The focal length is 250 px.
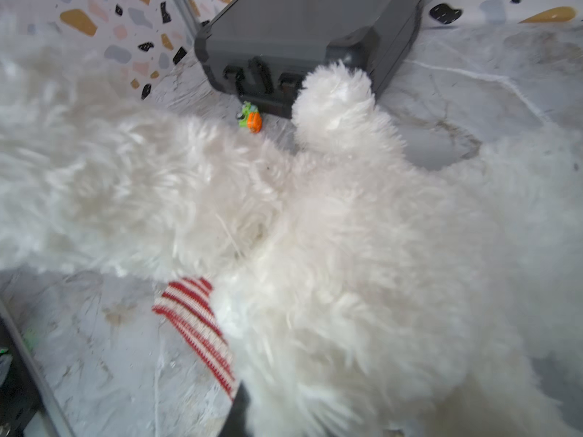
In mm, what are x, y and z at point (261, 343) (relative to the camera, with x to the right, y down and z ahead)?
(-9, 35, 73)

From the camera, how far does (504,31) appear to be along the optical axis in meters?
0.378

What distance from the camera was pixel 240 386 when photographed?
0.069 m

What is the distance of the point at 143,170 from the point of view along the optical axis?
0.237ft

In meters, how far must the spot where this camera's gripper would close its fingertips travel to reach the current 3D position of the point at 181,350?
0.230

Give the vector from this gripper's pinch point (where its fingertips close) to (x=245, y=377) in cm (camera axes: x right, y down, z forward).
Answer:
(-0.7, -0.6, -2.3)

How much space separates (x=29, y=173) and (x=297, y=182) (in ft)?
0.259

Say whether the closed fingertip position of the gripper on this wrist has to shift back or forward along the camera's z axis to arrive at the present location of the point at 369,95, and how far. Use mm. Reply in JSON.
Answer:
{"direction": "forward", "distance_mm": 53}

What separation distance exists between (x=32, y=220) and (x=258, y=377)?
0.233ft

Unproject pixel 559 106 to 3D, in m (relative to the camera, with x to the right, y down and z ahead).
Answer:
(0.304, -0.120, 0.297)

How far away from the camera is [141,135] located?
0.238 feet

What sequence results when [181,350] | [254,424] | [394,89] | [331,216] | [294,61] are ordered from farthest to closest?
1. [394,89]
2. [294,61]
3. [181,350]
4. [331,216]
5. [254,424]

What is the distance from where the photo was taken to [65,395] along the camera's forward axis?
0.279m

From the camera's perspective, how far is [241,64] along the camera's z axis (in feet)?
1.282

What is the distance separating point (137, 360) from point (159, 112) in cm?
30.5

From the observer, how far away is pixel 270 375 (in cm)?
6.8

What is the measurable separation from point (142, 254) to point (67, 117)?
1.61 inches

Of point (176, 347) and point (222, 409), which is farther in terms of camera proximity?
point (176, 347)

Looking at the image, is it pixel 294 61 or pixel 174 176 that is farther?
pixel 294 61

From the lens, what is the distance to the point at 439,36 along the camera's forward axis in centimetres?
40.9

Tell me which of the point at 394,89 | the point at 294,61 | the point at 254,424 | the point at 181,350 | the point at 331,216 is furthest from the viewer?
the point at 394,89

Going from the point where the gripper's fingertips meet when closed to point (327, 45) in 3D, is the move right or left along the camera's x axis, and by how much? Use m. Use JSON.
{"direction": "right", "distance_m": 0.050}

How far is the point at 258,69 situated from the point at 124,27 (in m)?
0.468

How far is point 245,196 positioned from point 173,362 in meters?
0.264

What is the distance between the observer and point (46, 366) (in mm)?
305

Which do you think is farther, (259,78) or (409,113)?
(259,78)

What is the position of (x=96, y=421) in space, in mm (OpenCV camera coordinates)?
(-213, 206, 257)
